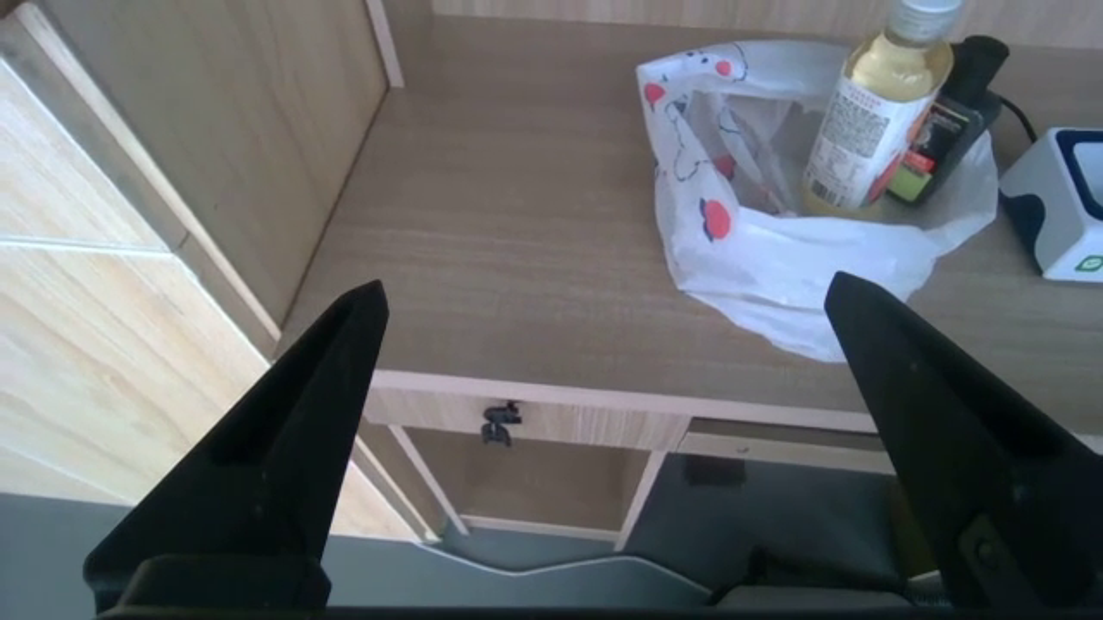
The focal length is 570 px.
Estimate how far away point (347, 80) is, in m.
0.48
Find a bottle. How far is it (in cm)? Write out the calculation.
Position in the image: (898, 66)
Edge pixels: (838, 85), (921, 124)
Apparent size = sqrt((921 - 838)^2 + (124 - 85)^2) = 92 px
Real size: about 6.5 cm
Depth = focal length * real size / apparent size = 570 * 6.5 / 92 = 40.3 cm
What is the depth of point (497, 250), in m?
0.45
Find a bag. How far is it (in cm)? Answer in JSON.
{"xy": [733, 95], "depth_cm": 48.6}
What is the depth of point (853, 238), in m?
0.34
